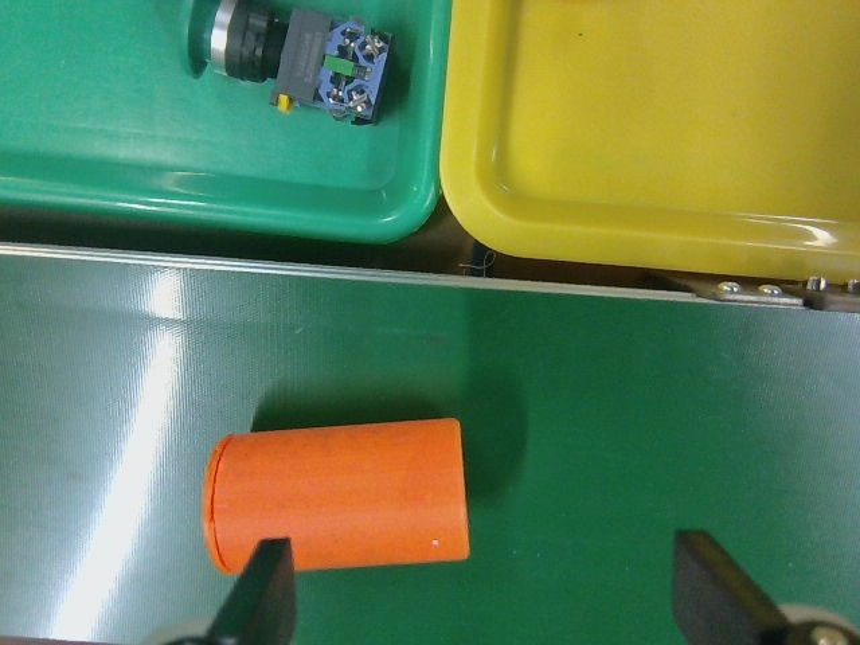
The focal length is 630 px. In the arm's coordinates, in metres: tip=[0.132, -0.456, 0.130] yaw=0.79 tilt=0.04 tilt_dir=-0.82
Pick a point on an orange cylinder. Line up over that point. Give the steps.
Orange cylinder: at (363, 496)
Where the gripper would land: (471, 495)
Gap right in the image ~ -0.033 m
Gap up in the image ~ 0.001 m
Image right, in the arm's axes = (cos(yaw), sin(yaw)) = (cos(0.79), sin(0.79)) = (0.704, 0.710)
Image up, in the arm's axes = (-sin(yaw), cos(yaw)) = (-0.710, 0.704)
Move = gap right * image right + gap up * image up = -0.033 * (0.704, 0.710) + 0.001 * (-0.710, 0.704) = (-0.024, -0.023) m
Goal = tip + move = (0.132, -0.456) + (-0.024, -0.023) = (0.108, -0.479) m
Length of the move = sqrt((-0.024)**2 + (-0.023)**2) = 0.033 m
Lined up already (within 0.02 m)? 0.033 >= 0.02, so no
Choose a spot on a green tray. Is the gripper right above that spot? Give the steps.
Green tray: at (112, 131)
Where the gripper would land: (471, 495)
Gap right in the image ~ -0.146 m
Gap up in the image ~ 0.126 m
Image right, in the arm's axes = (cos(yaw), sin(yaw)) = (cos(0.79), sin(0.79)) = (0.704, 0.710)
Image up, in the arm's axes = (-sin(yaw), cos(yaw)) = (-0.710, 0.704)
Move = gap right * image right + gap up * image up = -0.146 * (0.704, 0.710) + 0.126 * (-0.710, 0.704) = (-0.192, -0.015) m
Goal = tip + move = (0.132, -0.456) + (-0.192, -0.015) = (-0.060, -0.471) m
Length of the move = sqrt((-0.192)**2 + (-0.015)**2) = 0.193 m
Lined up (within 0.02 m)? 0.193 >= 0.02, so no
